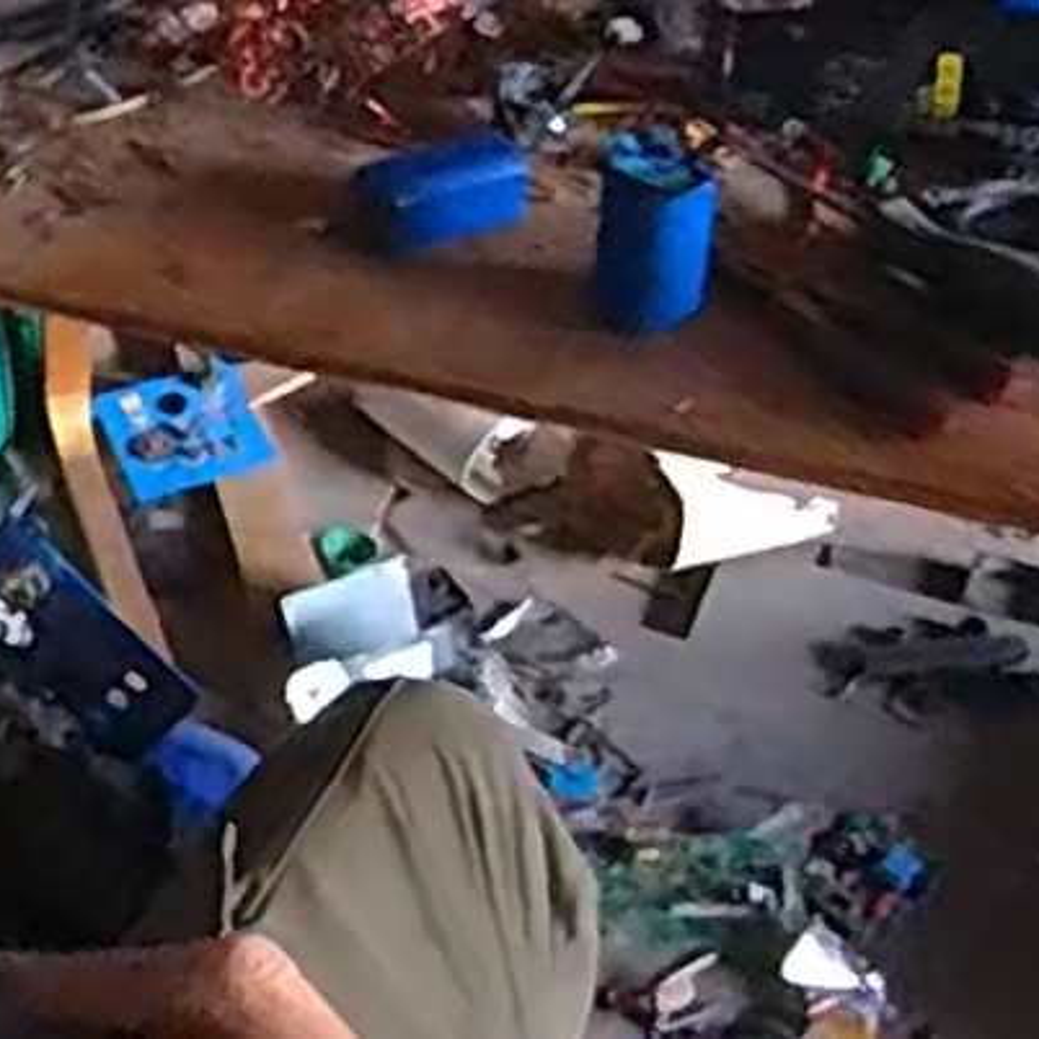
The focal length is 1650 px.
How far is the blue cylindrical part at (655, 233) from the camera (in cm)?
66.3
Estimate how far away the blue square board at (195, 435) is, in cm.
177.1
